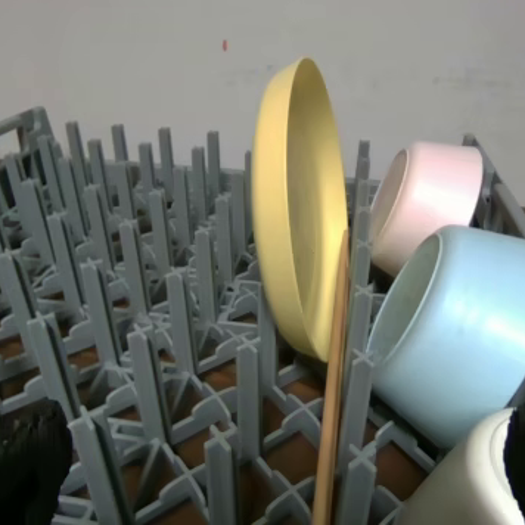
axial distance tip to the wooden chopstick (millimetres): 130
the dish rack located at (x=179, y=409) lateral side relative to the gripper: left
the wooden chopstick lateral offset from jaws (millimetres; count right as positive): 28
